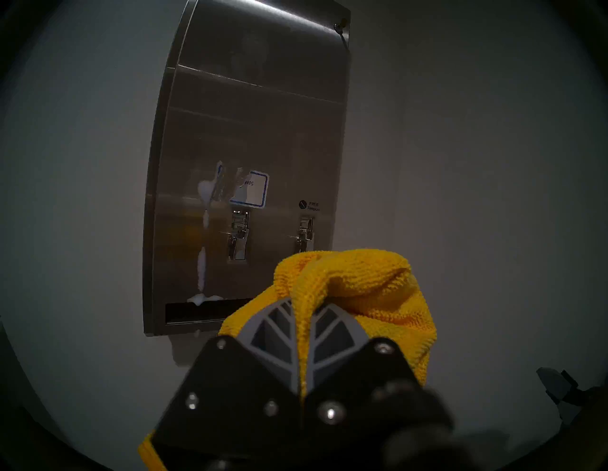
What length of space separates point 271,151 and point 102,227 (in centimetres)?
29.1

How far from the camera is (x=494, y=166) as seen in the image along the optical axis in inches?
17.67

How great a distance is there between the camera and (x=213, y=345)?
8.0cm

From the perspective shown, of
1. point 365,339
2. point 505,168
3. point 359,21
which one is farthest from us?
point 359,21

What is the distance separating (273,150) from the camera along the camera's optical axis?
1.260 feet

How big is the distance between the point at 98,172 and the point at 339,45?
0.49m

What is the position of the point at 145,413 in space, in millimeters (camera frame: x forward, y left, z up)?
(364, 307, -345)

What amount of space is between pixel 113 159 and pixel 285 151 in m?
0.27

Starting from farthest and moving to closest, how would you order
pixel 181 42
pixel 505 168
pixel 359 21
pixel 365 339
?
pixel 359 21
pixel 505 168
pixel 181 42
pixel 365 339

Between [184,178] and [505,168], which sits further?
[505,168]

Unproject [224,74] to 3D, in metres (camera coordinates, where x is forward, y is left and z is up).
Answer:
(0.327, 0.122, 0.251)

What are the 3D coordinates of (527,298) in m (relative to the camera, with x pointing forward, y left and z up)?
(0.391, -0.458, -0.126)

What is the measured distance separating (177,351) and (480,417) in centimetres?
68.8

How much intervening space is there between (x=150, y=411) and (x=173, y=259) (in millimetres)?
324

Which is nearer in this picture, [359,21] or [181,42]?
[181,42]

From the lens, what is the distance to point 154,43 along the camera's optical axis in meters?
0.29

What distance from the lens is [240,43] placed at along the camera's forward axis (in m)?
0.33

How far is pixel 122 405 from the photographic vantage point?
0.34 m

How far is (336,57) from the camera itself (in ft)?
1.38

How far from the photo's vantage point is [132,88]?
0.30 metres

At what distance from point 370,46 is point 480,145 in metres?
0.37

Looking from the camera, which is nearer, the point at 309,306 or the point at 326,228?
the point at 309,306

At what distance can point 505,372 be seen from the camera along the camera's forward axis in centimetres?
40.4
